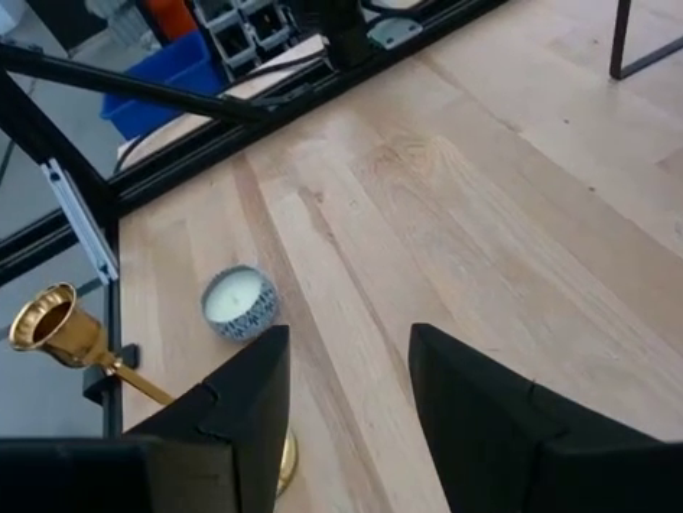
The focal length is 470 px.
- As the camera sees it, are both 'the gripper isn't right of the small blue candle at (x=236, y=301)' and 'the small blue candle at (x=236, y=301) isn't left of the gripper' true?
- No.
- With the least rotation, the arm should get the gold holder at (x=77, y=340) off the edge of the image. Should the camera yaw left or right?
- Right.
